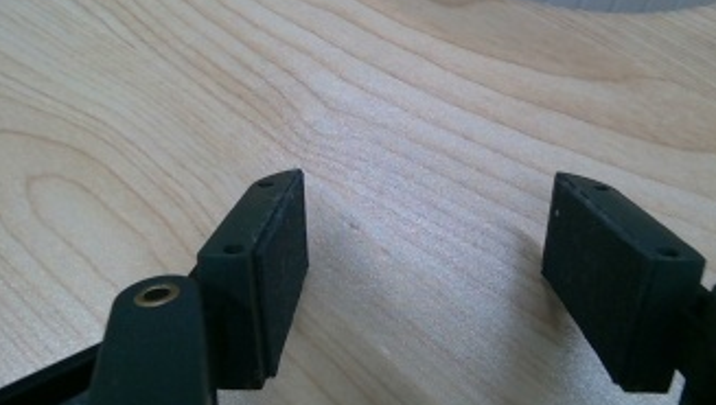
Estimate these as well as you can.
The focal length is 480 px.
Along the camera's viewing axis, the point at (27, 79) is 14.0cm out.
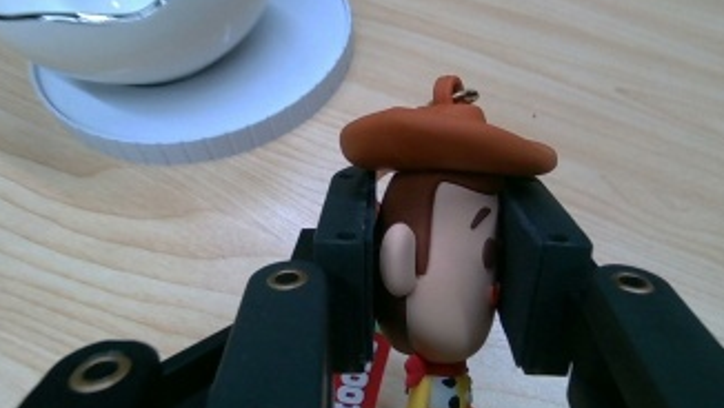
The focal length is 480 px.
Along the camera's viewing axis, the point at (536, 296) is 7.4cm out.
